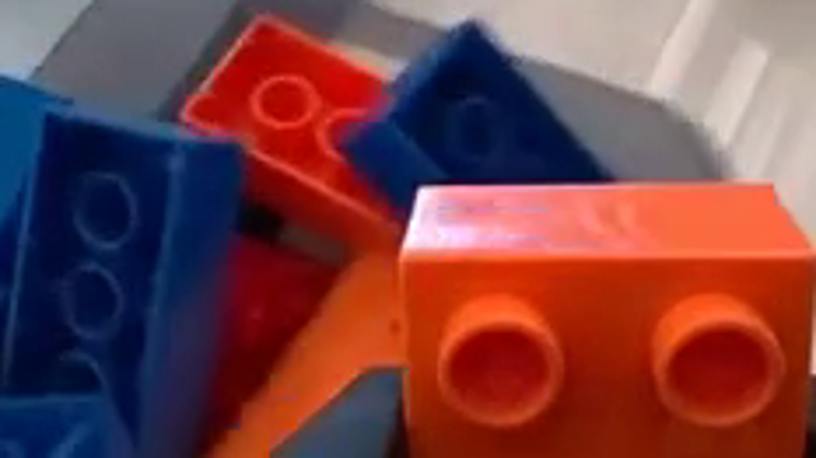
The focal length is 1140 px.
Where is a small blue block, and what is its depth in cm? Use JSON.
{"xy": [138, 183], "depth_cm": 19.6}
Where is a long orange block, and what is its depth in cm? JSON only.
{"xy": [604, 305], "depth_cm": 8.7}
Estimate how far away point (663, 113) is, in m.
0.216
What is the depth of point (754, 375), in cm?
8.7
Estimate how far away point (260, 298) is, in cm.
22.2
